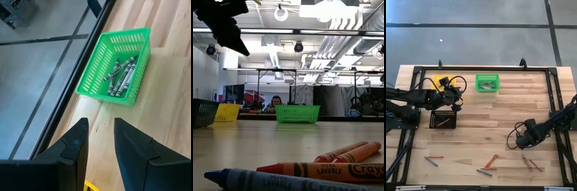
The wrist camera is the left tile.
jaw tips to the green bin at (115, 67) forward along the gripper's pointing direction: 28 centimetres.
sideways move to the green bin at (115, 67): Right by 5 centimetres.
